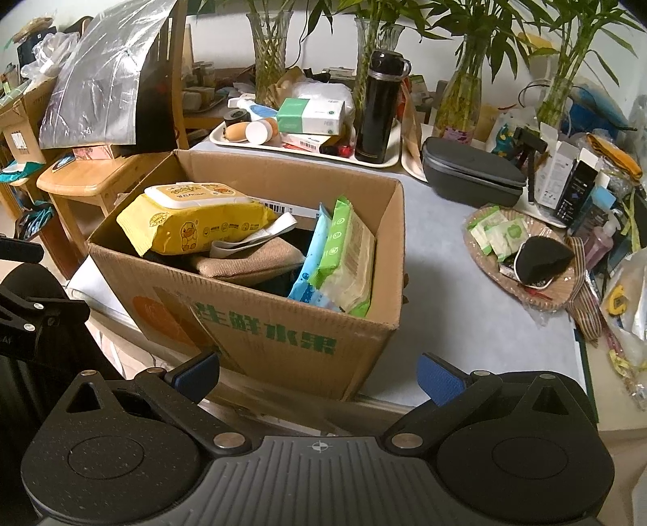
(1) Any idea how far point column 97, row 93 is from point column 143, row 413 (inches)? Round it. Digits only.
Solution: 36
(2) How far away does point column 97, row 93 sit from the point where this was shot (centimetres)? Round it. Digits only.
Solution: 54
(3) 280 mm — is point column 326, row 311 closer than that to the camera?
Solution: Yes.
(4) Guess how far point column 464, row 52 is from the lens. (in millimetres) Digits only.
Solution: 482
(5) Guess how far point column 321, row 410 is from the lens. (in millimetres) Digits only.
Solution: 324
